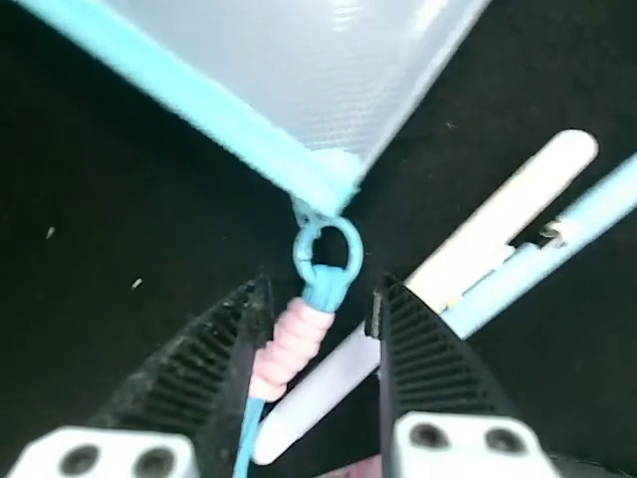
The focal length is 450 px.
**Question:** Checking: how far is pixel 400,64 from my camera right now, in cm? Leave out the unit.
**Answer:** 13

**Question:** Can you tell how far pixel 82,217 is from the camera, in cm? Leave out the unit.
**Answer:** 13

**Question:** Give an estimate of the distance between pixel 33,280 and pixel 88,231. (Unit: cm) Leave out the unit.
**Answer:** 2

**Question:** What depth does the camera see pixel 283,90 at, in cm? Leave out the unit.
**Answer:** 13

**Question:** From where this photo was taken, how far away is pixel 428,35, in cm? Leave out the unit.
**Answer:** 13

